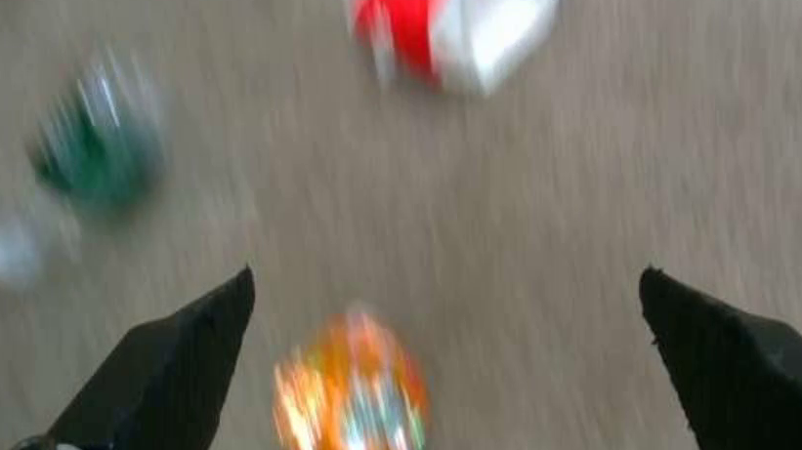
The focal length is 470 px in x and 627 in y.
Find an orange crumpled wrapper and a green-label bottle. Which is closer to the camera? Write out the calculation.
Orange crumpled wrapper: at (353, 430), depth: about 24.6 cm
Green-label bottle: at (99, 148), depth: about 34.4 cm
Depths: 24.6 < 34.4
Answer: orange crumpled wrapper
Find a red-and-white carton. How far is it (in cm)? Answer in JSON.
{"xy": [453, 8], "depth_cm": 31.8}
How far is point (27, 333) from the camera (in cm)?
37.3
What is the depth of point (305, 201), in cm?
35.1
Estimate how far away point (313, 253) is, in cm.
33.8
